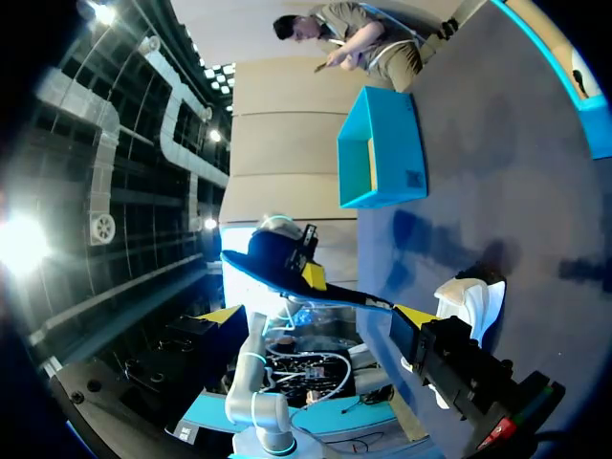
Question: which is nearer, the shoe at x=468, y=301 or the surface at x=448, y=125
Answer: the shoe at x=468, y=301

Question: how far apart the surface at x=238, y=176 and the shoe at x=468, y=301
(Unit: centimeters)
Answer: 246 cm

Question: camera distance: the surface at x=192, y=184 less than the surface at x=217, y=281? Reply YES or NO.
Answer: YES

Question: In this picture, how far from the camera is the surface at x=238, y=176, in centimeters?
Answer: 222 cm

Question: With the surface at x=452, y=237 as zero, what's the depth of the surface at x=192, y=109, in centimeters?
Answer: 349 cm

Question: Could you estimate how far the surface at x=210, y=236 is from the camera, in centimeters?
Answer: 553 cm

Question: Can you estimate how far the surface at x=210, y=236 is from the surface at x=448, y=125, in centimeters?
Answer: 635 cm

